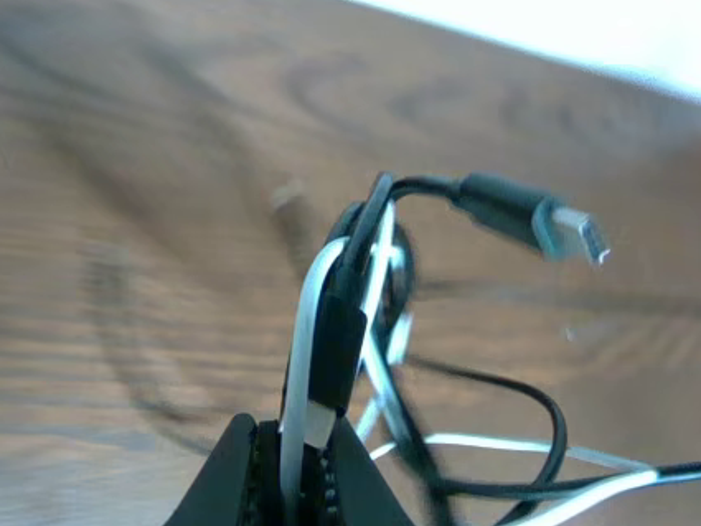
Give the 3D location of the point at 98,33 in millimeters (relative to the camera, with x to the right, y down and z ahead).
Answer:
(-164, -150, 330)

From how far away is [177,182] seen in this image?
338 millimetres

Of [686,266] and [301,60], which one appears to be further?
[686,266]

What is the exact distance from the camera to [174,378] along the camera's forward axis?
0.308m

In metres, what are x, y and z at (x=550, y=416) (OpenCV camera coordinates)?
(0.167, 0.130, 0.476)

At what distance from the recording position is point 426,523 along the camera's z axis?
384mm

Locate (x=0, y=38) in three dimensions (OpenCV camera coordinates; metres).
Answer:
(-0.209, -0.134, 0.295)

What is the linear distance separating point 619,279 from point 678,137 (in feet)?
0.898

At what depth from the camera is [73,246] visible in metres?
0.293

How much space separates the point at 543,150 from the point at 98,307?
455 millimetres

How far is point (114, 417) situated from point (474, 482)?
26.7 cm

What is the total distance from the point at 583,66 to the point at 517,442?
442mm

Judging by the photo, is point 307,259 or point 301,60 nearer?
point 307,259

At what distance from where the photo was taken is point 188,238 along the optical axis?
334mm

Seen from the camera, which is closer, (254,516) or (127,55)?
(254,516)

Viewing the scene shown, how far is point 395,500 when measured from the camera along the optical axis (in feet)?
0.220

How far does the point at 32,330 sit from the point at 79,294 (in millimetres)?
32

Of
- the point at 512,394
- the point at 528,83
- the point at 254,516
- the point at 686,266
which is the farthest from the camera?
the point at 686,266

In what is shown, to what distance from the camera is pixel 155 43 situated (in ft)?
1.153

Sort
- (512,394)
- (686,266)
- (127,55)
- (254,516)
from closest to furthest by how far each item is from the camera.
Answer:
(254,516) → (127,55) → (512,394) → (686,266)

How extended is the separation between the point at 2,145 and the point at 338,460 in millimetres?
302

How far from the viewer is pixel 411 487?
0.384 meters

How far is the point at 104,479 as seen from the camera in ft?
0.903
